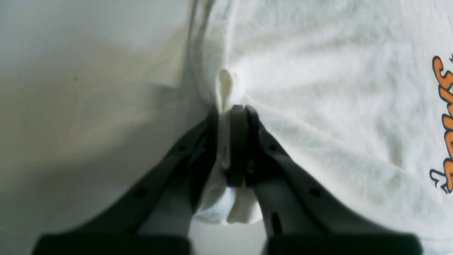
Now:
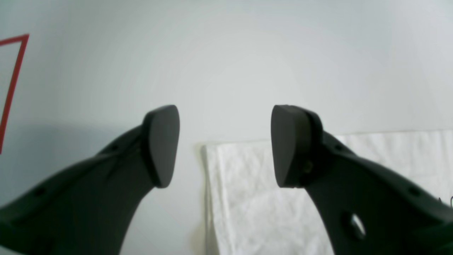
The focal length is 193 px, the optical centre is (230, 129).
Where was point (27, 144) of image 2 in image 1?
out of view
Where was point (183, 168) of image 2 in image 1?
out of view
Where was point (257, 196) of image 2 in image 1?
out of view
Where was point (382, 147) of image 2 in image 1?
out of view
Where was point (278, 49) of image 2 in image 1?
out of view
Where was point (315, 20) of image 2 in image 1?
out of view
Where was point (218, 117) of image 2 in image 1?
out of view
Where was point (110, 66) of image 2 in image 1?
out of view
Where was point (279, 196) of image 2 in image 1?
out of view
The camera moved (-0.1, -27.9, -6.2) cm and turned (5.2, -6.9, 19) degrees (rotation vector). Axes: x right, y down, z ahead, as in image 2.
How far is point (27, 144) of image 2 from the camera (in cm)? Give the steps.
In image 1: out of view, so can't triangulate
Depth by eye ≈ 21.6 cm
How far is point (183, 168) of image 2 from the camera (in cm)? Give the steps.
In image 1: out of view, so can't triangulate
Depth by eye ≈ 23.1 cm
